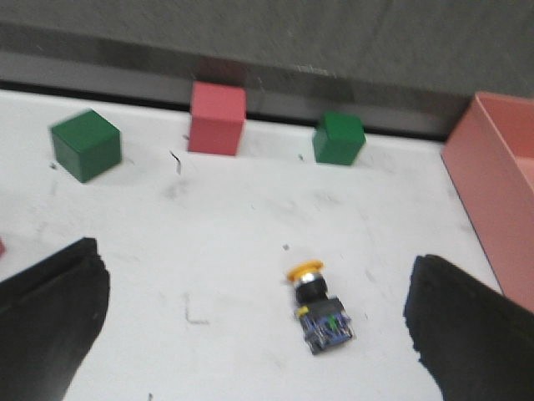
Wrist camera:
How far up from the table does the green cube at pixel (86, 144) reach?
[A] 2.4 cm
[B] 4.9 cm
B
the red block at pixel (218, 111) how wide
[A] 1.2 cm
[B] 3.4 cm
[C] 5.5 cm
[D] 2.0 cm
C
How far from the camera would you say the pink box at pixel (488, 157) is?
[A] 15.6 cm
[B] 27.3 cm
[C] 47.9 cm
C
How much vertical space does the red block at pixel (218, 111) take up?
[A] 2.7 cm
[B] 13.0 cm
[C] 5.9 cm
C
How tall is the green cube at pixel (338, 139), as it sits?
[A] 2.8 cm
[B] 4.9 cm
B
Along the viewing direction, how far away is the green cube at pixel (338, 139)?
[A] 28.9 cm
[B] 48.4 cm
B
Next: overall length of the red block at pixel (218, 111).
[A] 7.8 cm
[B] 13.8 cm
A
